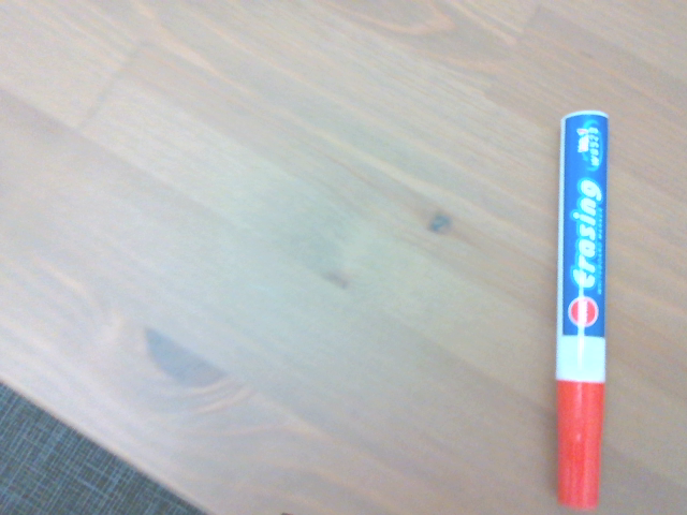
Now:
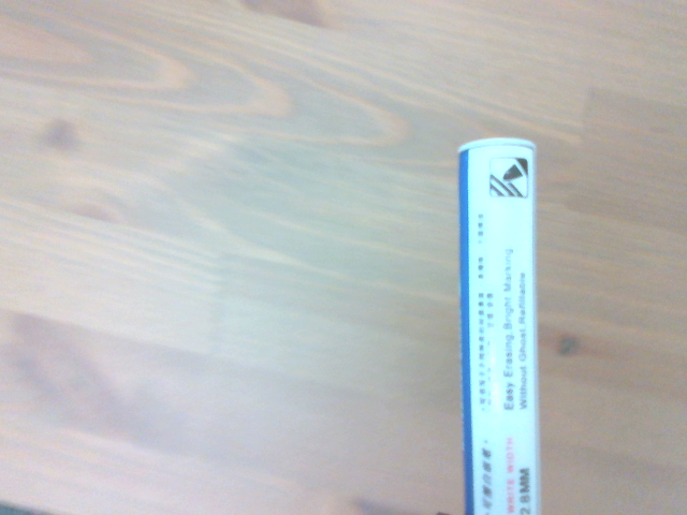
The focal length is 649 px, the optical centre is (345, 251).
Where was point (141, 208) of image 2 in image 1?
out of view
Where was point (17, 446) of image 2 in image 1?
out of view
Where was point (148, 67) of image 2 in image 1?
out of view
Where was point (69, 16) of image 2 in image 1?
out of view
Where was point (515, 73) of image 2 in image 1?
out of view
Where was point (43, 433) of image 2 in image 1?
out of view
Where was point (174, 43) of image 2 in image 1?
out of view
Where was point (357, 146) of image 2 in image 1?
out of view
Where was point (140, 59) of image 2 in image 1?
out of view
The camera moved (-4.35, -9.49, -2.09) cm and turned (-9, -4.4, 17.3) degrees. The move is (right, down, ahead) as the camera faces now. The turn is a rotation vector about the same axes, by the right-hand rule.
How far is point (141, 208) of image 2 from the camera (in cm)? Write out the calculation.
In image 1: out of view, so can't triangulate
Depth ~ 26.8 cm
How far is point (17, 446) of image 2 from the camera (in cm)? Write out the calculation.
In image 1: out of view, so can't triangulate
Depth ~ 28.6 cm
